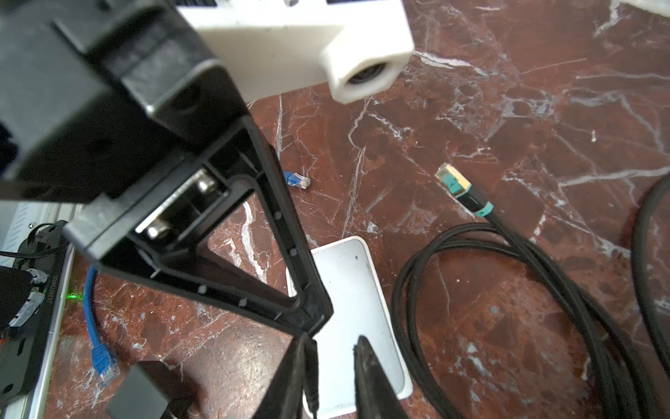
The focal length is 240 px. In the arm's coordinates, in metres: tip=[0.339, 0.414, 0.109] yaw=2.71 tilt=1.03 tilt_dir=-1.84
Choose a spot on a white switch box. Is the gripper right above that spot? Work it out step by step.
White switch box: pixel (362, 290)
Going straight down, the gripper lands at: (357, 353)
Offset right in the image ≈ 0.010 m
Offset up in the image ≈ 0.036 m
Image right, in the arm's axes = (cos(yaw), sin(yaw)) = (cos(2.71), sin(2.71)) = (-0.908, 0.418)
Image up, in the arm's axes = (-sin(yaw), cos(yaw)) = (-0.418, -0.908)
Move = offset right × image right + offset up × image up = 0.010 × (-0.908, 0.418) + 0.036 × (-0.418, -0.908) = (-0.024, -0.029) m
Target = tip + move = (0.339, 0.414) + (-0.024, -0.029) = (0.315, 0.385) m
Length of the move = √((-0.024)² + (-0.029)²) = 0.038 m
Lined up (within 0.02 m)? 0.038 ≥ 0.02, so no
